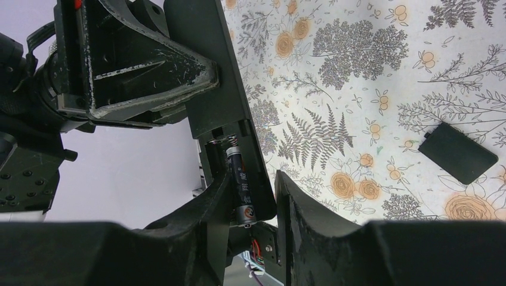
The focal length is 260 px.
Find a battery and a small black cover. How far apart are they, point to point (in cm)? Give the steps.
Battery: at (244, 211), depth ≈ 13.6 cm
Small black cover: at (464, 159), depth ≈ 24.8 cm
Offset across the image ≈ 21.0 cm
Depth offset = 24.8 − 13.6 = 11.2 cm
Distance = √(offset across the image² + depth offset²) = √(21.0² + 11.2²) = 23.8 cm
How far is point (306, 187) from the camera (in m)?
0.434
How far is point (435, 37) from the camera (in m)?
0.255
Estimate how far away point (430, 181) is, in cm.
28.2
